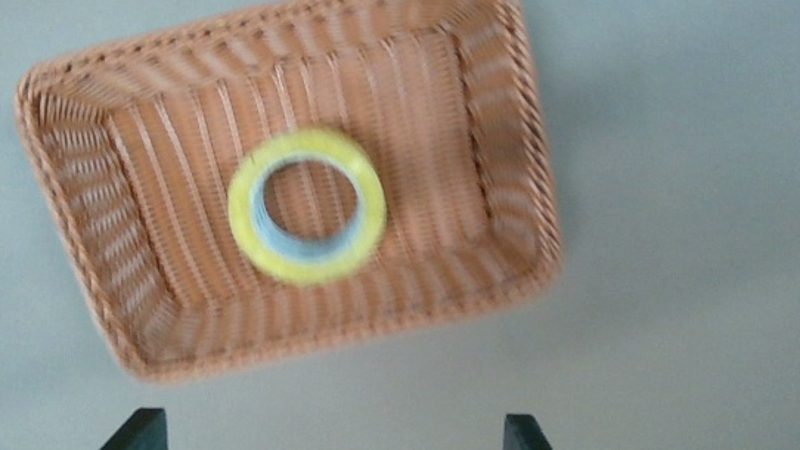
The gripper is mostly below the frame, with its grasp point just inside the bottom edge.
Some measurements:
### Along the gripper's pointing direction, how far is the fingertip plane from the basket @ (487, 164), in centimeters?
29.4

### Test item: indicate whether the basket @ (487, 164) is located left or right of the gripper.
right

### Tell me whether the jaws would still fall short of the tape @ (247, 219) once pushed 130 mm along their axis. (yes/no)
Yes

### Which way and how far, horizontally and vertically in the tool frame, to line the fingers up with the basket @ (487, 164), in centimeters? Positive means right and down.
9.9, -8.8

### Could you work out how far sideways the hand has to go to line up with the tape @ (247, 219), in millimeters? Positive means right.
-81

